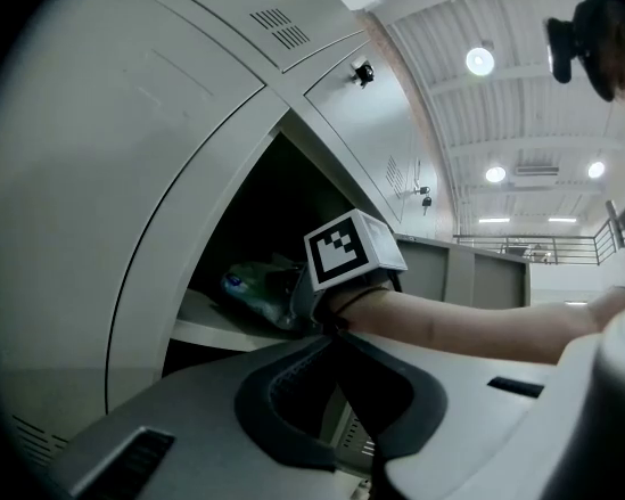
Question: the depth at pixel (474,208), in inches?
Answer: 153.8 in.

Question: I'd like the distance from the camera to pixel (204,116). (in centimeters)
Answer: 9.3 cm.

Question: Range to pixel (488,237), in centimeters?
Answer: 322.8 cm.

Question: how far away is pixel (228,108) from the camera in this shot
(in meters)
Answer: 0.103 m.

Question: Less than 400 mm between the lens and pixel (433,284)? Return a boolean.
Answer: True

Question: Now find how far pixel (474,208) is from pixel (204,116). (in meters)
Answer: 6.448 m.

